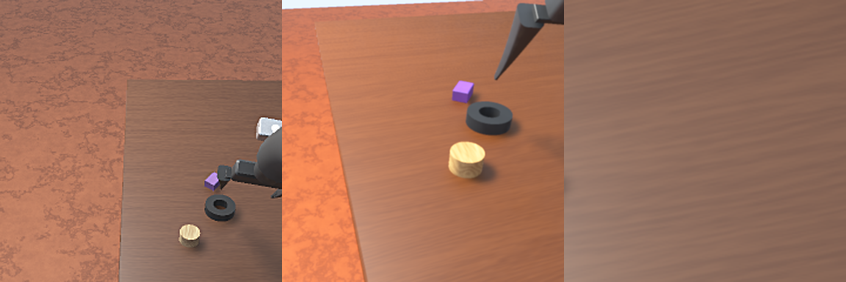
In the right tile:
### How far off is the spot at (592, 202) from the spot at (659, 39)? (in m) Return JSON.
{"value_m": 0.089}

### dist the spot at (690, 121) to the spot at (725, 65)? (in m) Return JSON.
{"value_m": 0.034}

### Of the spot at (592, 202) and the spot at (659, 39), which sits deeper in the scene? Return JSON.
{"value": "spot at (659, 39)"}

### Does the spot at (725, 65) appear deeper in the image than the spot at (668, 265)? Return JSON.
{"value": true}

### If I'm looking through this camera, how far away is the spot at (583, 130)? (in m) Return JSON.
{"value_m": 0.260}

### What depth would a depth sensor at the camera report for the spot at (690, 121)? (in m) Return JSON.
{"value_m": 0.262}

